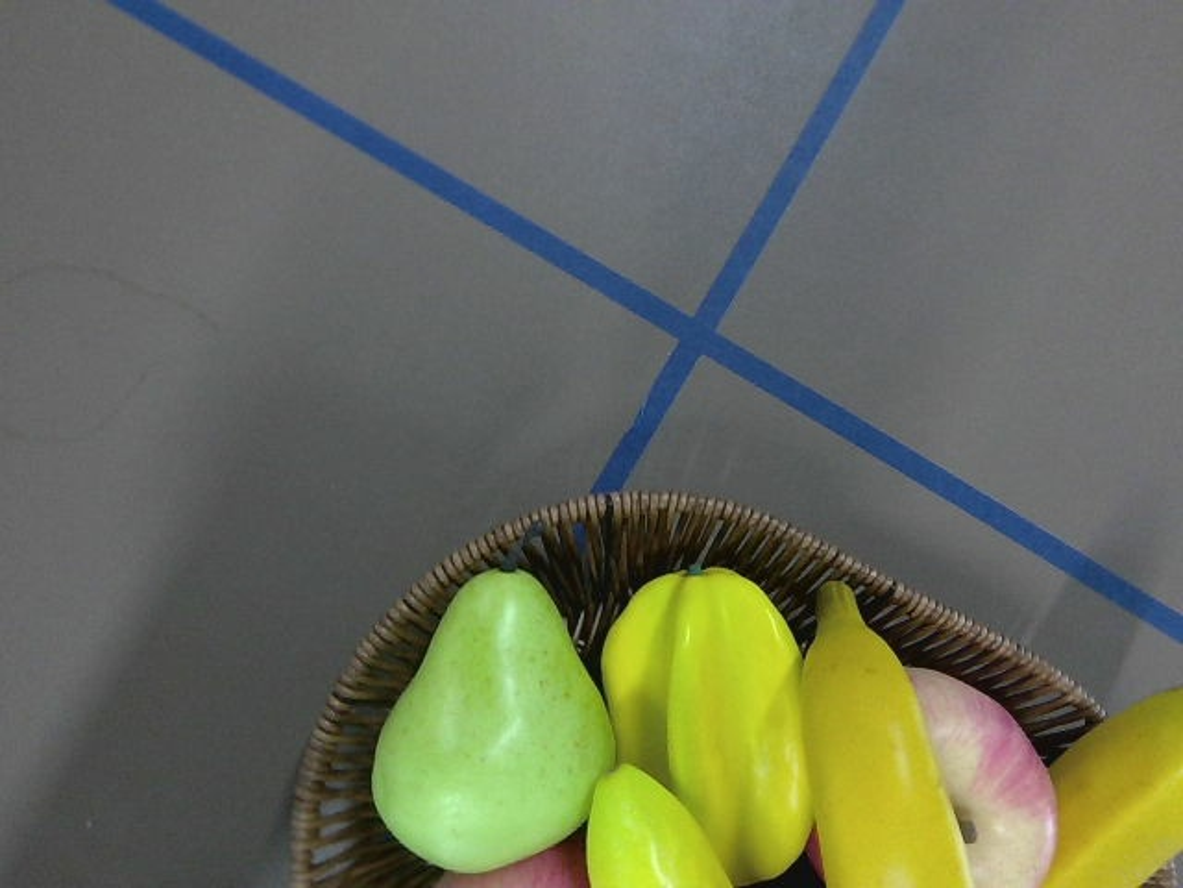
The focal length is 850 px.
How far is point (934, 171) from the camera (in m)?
0.34
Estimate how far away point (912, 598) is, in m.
0.29
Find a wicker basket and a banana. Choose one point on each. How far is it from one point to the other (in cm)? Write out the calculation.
Wicker basket: at (605, 544), depth ≈ 29.5 cm
Banana: at (890, 833), depth ≈ 22.1 cm
Gap across the image ≈ 9.8 cm
Depth gap = 29.5 − 22.1 = 7.4 cm
Distance = √(gap across the image² + depth gap²) = √(9.8² + 7.4²) = 12.3 cm
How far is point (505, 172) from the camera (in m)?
0.33
